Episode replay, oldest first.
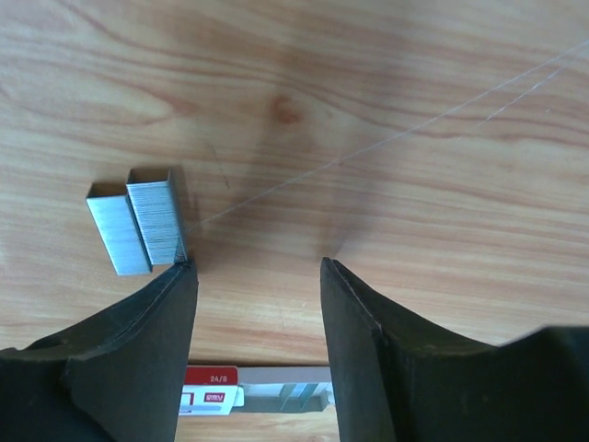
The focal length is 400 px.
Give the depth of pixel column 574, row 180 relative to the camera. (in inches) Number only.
5.7
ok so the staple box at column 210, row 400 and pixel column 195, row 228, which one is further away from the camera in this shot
staple box at column 210, row 400
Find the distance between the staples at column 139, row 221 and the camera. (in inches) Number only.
4.8
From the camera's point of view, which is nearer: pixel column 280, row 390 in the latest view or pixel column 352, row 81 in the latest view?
pixel column 352, row 81 in the latest view
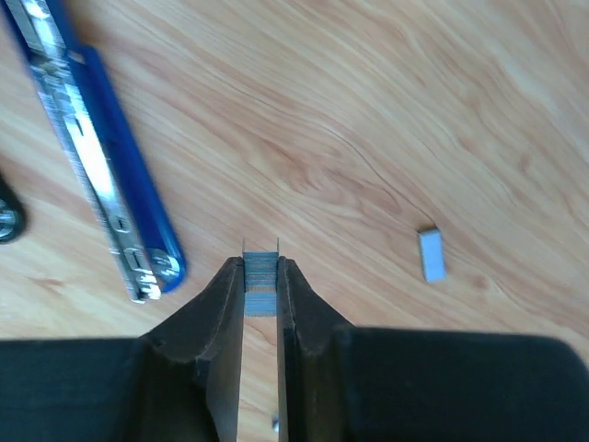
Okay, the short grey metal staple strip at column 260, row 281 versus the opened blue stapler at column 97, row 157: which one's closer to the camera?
short grey metal staple strip
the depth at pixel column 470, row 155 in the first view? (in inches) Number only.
5.2
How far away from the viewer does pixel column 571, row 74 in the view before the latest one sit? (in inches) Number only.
4.6
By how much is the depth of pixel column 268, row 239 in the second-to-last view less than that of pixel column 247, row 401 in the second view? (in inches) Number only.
6.4
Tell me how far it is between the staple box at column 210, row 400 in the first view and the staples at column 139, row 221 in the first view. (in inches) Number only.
4.7
